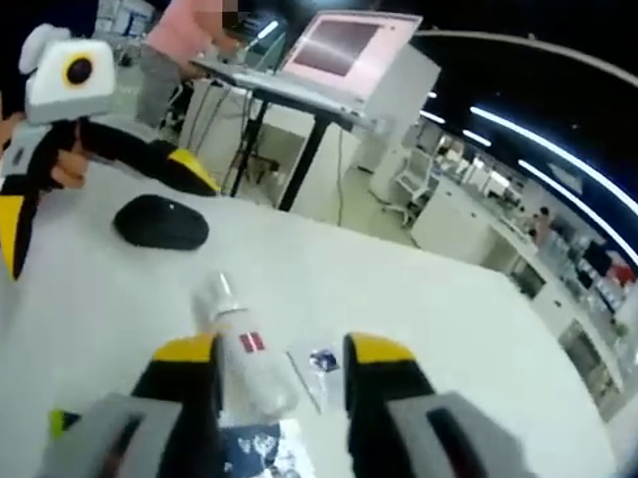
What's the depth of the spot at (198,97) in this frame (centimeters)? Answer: The spot at (198,97) sits about 141.8 centimeters away.
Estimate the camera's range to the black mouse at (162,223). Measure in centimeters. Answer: Approximately 23.4 centimeters.
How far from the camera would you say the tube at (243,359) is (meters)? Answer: 0.163 meters or so.
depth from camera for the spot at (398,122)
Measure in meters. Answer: 4.324 meters, roughly.
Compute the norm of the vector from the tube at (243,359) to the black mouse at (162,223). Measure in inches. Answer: I'd say 6.1 inches.
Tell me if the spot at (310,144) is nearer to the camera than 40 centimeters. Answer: no
